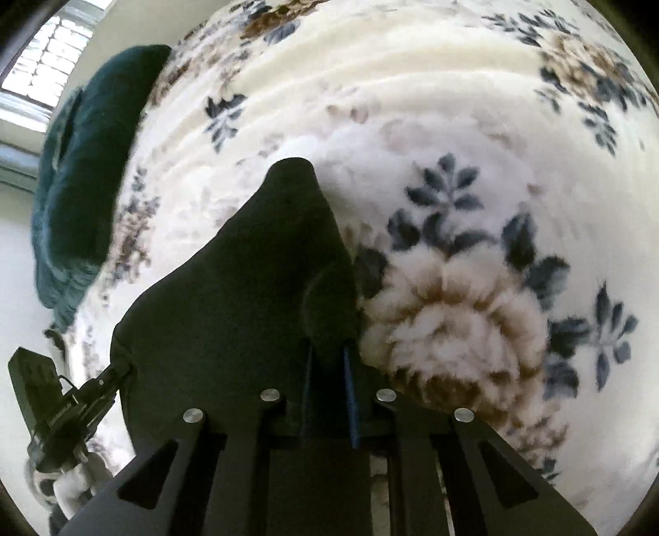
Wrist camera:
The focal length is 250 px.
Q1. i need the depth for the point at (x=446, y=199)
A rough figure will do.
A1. 12 centimetres

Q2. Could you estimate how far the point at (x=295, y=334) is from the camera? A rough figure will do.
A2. 13 centimetres

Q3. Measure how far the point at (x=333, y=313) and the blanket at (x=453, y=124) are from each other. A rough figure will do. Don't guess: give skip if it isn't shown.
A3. 14 centimetres

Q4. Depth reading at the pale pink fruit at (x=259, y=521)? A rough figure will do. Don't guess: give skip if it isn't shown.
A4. skip

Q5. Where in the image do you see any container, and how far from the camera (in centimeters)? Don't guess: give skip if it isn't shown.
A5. skip

